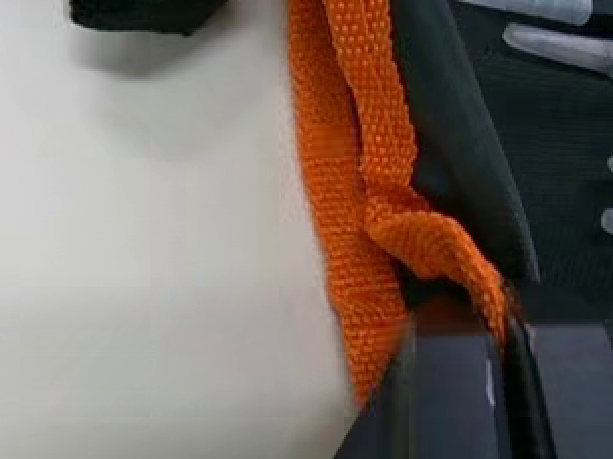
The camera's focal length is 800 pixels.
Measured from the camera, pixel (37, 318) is 10.1cm away.
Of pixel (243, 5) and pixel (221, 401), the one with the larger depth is pixel (243, 5).
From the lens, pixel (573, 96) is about 13.0cm away.
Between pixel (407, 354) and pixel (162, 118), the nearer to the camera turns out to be pixel (407, 354).
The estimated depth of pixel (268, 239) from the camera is 11.2cm.
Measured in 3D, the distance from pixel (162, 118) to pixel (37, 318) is 3.3cm.
